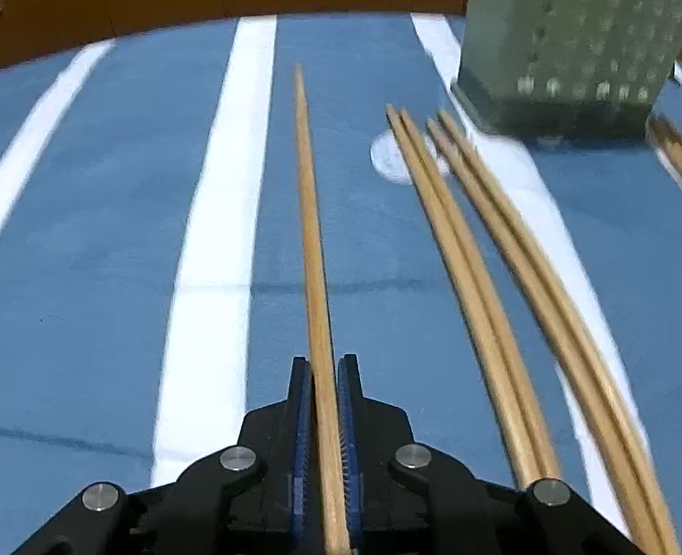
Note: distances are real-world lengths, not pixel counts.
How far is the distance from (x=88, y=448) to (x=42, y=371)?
0.04m

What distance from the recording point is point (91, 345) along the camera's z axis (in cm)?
14.2

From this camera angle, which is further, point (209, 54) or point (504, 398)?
point (209, 54)

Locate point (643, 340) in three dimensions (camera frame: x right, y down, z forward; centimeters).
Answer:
(12.0, 2.6, 14.7)

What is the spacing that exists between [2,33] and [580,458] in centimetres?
179.6

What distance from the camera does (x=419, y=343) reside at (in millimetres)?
147

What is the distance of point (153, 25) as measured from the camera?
3.853 feet

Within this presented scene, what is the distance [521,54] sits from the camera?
18.3 centimetres

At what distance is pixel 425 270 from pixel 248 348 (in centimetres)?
7.0

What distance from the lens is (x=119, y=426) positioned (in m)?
0.12

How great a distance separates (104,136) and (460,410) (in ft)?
0.72

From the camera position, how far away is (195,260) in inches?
6.52

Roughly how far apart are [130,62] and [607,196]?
314 mm

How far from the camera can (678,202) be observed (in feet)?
0.65

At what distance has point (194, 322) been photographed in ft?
0.49

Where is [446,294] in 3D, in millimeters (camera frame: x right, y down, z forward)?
(38, 6, 159)

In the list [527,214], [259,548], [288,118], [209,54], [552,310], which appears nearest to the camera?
[259,548]

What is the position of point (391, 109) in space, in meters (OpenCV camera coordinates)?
(0.027, -0.090, 0.228)

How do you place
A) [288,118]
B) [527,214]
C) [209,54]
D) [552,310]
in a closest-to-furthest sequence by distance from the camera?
[552,310], [527,214], [288,118], [209,54]

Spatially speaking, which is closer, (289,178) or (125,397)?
(125,397)

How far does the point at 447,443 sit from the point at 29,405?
14.2 centimetres

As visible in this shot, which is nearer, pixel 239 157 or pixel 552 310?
pixel 552 310

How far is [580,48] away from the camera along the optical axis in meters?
0.18
